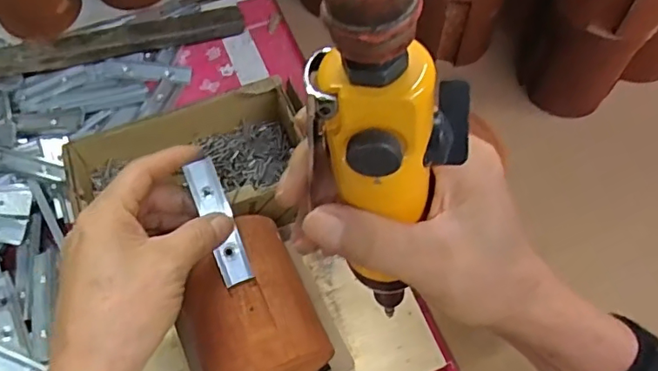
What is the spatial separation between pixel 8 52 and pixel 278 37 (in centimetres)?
23.6

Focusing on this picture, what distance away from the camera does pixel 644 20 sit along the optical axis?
38.0cm

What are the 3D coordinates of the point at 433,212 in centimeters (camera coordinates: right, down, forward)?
(4.2, 1.1, 21.9)

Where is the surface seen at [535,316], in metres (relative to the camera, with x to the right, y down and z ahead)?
(0.091, 0.058, 0.243)

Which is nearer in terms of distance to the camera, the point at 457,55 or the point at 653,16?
the point at 653,16

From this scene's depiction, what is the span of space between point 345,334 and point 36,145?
11.56 inches

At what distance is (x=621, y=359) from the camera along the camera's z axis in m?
0.254

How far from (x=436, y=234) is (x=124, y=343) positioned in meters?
0.158

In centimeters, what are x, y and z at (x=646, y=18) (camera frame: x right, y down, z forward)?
(21.8, -11.4, 37.9)

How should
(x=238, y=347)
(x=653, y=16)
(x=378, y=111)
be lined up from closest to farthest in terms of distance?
1. (x=378, y=111)
2. (x=238, y=347)
3. (x=653, y=16)

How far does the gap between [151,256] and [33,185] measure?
0.210 m

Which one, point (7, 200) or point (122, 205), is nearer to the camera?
point (122, 205)

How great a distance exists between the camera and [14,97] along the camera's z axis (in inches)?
19.24

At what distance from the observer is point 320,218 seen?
0.210m

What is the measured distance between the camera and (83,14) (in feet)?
1.783

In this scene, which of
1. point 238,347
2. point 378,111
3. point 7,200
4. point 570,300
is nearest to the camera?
point 378,111

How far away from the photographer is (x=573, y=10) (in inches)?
15.85

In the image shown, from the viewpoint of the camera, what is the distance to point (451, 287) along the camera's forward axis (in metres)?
0.211

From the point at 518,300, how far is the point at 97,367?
0.191 m

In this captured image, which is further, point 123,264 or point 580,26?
point 580,26

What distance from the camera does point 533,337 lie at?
24.7cm

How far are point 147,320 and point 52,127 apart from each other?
260 millimetres

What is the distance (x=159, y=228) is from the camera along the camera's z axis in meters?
0.346
